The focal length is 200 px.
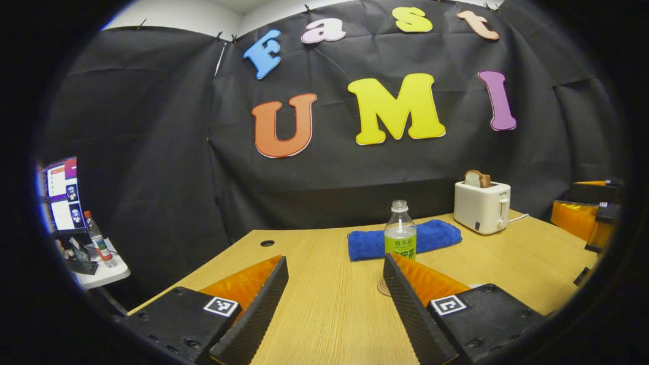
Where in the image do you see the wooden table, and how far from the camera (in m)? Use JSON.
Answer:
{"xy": [322, 321], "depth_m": 0.245}

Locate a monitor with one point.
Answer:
(62, 195)

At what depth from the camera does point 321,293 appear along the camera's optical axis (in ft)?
1.092

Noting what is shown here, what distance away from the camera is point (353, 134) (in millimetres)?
695

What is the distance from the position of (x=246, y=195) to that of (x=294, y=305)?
642 mm

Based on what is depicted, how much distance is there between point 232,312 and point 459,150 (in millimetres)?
778

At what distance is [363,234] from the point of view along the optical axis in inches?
23.40

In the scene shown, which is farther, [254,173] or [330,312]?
[254,173]

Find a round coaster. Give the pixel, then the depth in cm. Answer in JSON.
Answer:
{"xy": [380, 288], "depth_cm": 31.5}

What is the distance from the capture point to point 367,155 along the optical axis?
2.245 feet

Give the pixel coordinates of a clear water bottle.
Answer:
(400, 230)

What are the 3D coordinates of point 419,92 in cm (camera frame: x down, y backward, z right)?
(-38.2, -60.2, 35.5)

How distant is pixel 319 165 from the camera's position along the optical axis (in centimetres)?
73.1

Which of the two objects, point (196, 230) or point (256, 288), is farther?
point (196, 230)

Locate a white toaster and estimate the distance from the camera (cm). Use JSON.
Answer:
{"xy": [482, 205], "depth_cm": 42.3}

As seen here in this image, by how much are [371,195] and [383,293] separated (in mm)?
442

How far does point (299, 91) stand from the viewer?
74.5 cm

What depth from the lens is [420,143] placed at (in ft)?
2.071

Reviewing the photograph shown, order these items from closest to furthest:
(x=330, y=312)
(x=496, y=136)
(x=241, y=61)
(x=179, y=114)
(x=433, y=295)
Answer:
(x=433, y=295), (x=330, y=312), (x=496, y=136), (x=179, y=114), (x=241, y=61)

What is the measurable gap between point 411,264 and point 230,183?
0.887m

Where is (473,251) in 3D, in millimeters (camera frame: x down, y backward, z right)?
(203, -363, 374)

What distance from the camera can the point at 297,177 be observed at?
755 mm
